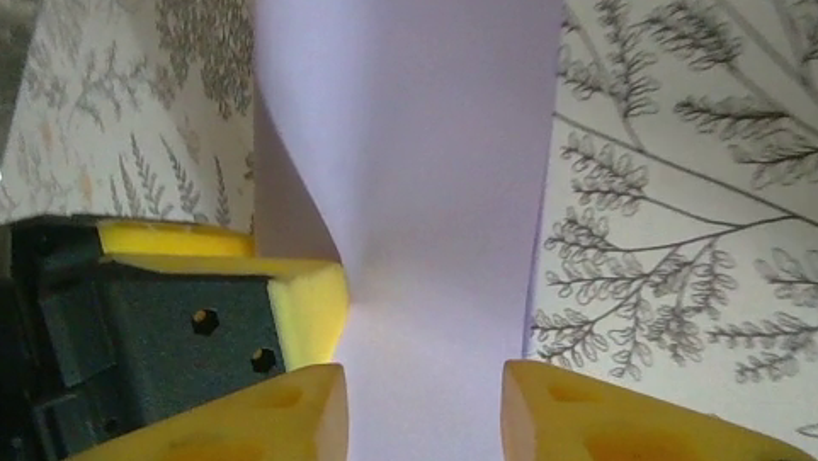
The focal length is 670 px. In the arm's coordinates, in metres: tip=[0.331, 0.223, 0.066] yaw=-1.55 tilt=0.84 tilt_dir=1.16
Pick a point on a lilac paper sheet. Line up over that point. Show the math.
Lilac paper sheet: pixel (409, 12)
Where the gripper would land: (616, 294)
Gap right in the image ≈ -0.054 m
Gap up in the image ≈ 0.057 m
Image right, in the arm's axes = (cos(yaw), sin(yaw)) = (cos(-1.55), sin(-1.55)) = (0.021, -1.000)
Image up, in the arm's axes = (-sin(yaw), cos(yaw)) = (1.000, 0.021)
Move = gap right * image right + gap up * image up = -0.054 * (0.021, -1.000) + 0.057 * (1.000, 0.021) = (0.056, 0.055) m
New position = tip + move = (0.331, 0.223) + (0.056, 0.055) = (0.387, 0.278) m
Length of the move = sqrt(0.056^2 + 0.055^2) = 0.078 m
Lined up before moving (within 0.02 m)? 0.078 >= 0.02, so no
